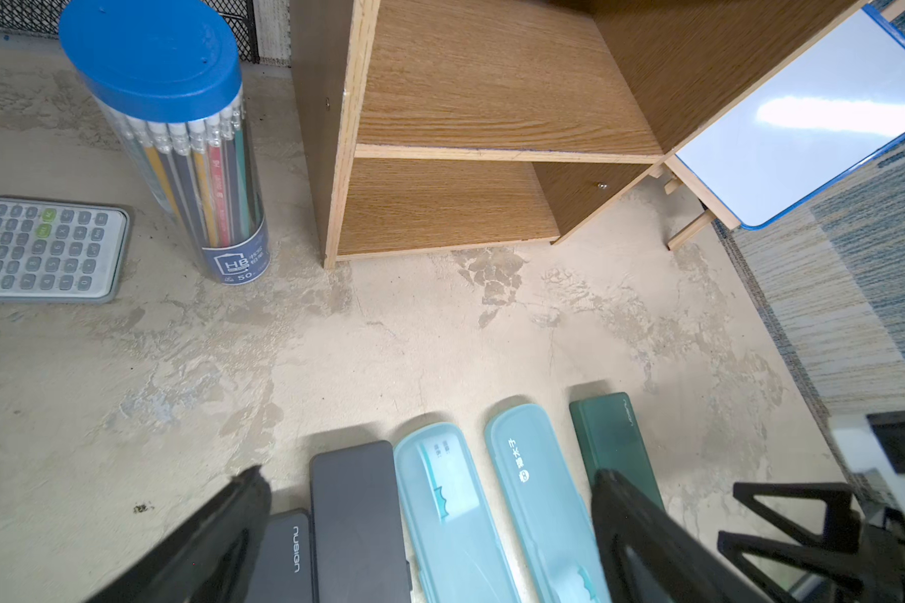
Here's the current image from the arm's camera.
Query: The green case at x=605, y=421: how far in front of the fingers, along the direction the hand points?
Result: 21.2 centimetres
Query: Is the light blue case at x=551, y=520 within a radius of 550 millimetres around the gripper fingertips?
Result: Yes
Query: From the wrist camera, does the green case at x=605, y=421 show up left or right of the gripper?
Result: Right
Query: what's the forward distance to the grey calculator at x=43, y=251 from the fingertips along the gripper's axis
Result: 19.4 centimetres
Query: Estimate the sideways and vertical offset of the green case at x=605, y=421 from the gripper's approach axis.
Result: Right 19.0 centimetres, then down 19.9 centimetres
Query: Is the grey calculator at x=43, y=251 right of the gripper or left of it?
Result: Left
